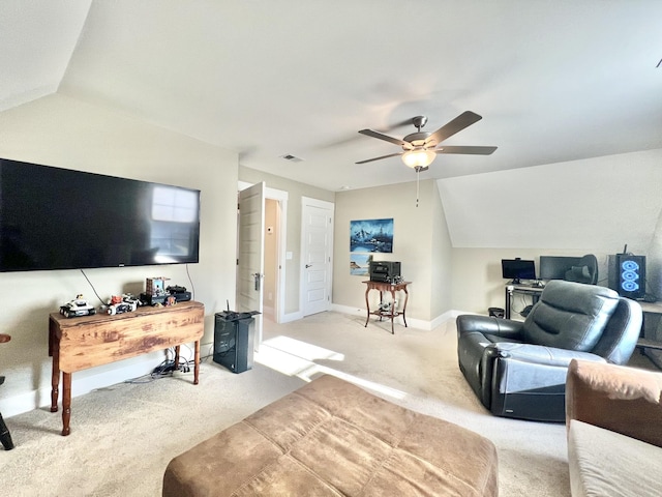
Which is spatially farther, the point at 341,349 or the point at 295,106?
the point at 341,349

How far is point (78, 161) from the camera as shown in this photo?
2.22 metres

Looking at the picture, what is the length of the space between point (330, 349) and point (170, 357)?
1762 mm

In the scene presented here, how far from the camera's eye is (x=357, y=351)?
3365mm

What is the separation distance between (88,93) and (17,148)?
63 centimetres

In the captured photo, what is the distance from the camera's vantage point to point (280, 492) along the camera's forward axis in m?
0.90

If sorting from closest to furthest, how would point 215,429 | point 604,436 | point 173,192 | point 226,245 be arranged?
1. point 604,436
2. point 215,429
3. point 173,192
4. point 226,245

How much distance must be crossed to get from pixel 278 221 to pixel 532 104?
3.52m

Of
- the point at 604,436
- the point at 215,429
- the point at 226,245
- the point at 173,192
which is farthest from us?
the point at 226,245

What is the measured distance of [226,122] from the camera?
2506 millimetres

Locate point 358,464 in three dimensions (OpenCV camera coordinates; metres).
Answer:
(0.10, 0.82, 1.04)

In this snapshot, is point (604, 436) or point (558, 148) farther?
point (558, 148)

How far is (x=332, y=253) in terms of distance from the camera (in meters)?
5.50

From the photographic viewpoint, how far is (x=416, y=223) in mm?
4496

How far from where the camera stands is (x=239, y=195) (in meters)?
3.93

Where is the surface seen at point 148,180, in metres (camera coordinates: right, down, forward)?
(-1.76, -0.65, 2.62)

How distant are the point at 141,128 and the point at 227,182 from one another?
929 millimetres

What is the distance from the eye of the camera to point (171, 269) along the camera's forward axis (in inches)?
110

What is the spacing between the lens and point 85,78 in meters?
1.90

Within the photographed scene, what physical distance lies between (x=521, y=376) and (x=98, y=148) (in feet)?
12.5

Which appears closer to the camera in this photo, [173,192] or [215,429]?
[215,429]

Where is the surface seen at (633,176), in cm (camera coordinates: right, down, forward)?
(362, -86, 326)

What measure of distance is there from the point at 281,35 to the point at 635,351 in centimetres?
519
